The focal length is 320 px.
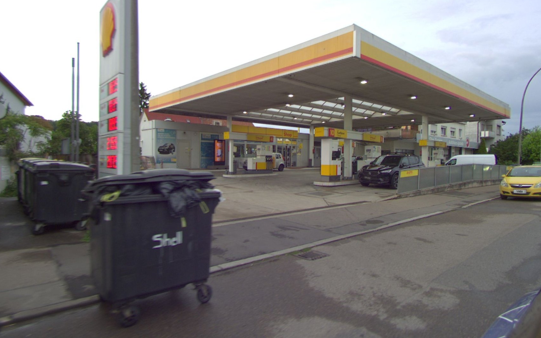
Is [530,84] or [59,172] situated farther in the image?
[530,84]

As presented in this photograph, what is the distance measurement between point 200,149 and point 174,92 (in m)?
5.93

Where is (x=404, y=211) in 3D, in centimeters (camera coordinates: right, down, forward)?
(411, 126, 997)

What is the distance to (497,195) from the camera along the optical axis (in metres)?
15.4

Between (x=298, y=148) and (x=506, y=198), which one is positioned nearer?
(x=506, y=198)

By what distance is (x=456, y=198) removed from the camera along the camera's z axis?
13.5 m

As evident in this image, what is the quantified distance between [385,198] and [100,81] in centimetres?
1045

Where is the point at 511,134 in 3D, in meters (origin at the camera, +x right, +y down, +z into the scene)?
(39.43, -5.44, 53.74)

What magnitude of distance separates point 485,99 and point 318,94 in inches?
454

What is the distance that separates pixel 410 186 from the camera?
45.9 ft

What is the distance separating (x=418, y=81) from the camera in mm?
14694

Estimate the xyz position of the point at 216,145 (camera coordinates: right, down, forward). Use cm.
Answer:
(-441, -188, 2566)

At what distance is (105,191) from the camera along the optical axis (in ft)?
9.35

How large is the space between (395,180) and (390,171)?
1.47 feet

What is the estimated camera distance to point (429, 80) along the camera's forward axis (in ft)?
49.2

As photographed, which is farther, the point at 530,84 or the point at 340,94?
the point at 530,84

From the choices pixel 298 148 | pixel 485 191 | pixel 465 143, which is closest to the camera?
pixel 485 191

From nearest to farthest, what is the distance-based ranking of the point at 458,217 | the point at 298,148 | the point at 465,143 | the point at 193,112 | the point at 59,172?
the point at 59,172, the point at 458,217, the point at 193,112, the point at 298,148, the point at 465,143

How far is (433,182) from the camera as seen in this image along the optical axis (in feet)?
51.4

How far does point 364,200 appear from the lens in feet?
40.4

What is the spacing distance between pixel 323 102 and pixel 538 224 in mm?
16639

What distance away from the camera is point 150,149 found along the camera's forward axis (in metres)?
23.3

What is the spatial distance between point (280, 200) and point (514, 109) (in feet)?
83.5
